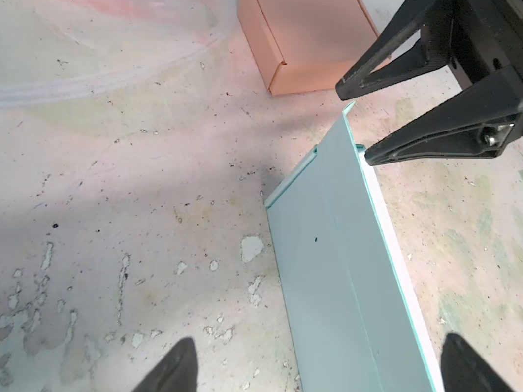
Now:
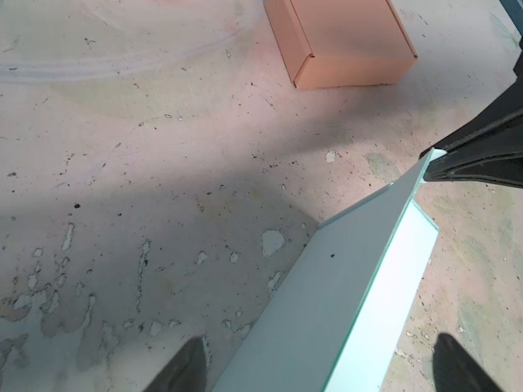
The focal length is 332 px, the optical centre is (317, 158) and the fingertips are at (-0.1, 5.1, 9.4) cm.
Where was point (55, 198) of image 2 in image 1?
[33, 219]
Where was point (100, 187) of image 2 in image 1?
[78, 205]
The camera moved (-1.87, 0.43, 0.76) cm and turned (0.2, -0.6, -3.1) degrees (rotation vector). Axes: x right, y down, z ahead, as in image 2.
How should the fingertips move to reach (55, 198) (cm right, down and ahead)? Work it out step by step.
Match in image 1: (33, 219)
Lens distortion: small
With the camera's turn undone = (33, 219) rotated by (-0.2, 0.6, 3.1) degrees = (36, 204)
Parallax in x = 36 − 55 = -19 px
Pixels from centre = 36 − 317 = -281 px
Depth = (focal length × move right − pixels from centre × move ahead) / parallax = (332 × (-1.87) − (-281) × 0.76) / (-19) = (-620.84 − (-213.56)) / (-19) = -407.28 / (-19) = 21.4 cm
Right of the camera ≈ -16.8 cm
Down from the camera ≈ 2.3 cm
From the fingertips = (right, down, depth) − fingertips = (-16.8, 2.3, 21.4) − (-0.1, 5.1, 9.4) = (-16.7, -2.8, 12.0) cm
If I closed now, would that point be between the fingertips? no
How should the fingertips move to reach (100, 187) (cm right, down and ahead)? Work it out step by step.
Match in image 1: (78, 205)
Lens distortion: small
With the camera's turn undone = (78, 205) rotated by (-0.2, 0.6, 3.1) degrees = (81, 193)
Parallax in x = 81 − 100 = -19 px
Pixels from centre = 81 − 317 = -236 px
Depth = (focal length × move right − pixels from centre × move ahead) / parallax = (332 × (-1.87) − (-236) × 0.76) / (-19) = (-620.84 − (-179.36)) / (-19) = -441.48 / (-19) = 23.2 cm
Right of the camera ≈ -15.1 cm
Down from the camera ≈ 1.8 cm
From the fingertips = (right, down, depth) − fingertips = (-15.1, 1.8, 23.2) − (-0.1, 5.1, 9.4) = (-15.0, -3.3, 13.8) cm
If I closed now, would that point be between the fingertips? no
